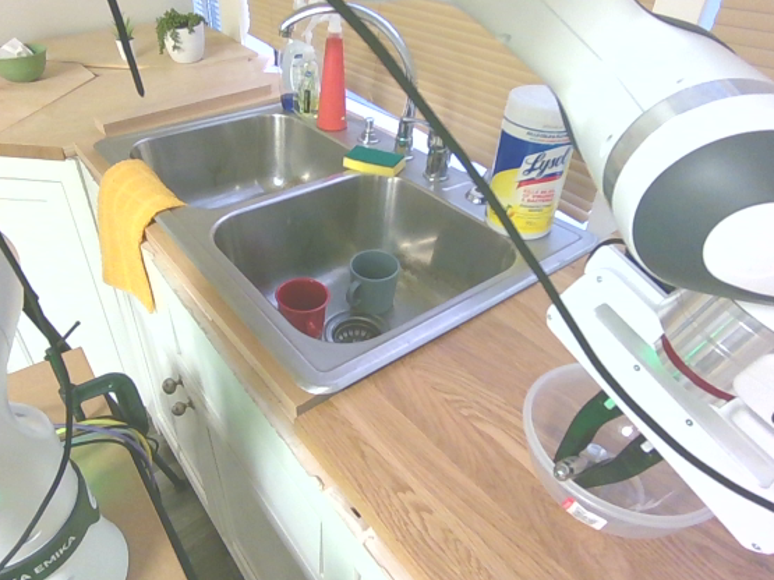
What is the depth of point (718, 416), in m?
0.34
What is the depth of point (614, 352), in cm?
38.8
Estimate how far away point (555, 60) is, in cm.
31.6
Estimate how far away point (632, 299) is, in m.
0.37
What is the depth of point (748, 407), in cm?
30.5
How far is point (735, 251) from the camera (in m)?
0.24
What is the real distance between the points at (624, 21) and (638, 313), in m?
0.19
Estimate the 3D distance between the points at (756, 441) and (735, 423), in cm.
1.3
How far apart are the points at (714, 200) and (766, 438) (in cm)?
16.7
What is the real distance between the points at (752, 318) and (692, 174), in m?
0.11
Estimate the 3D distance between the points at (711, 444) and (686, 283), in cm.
14.7
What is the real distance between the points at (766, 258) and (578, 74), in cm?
14.5
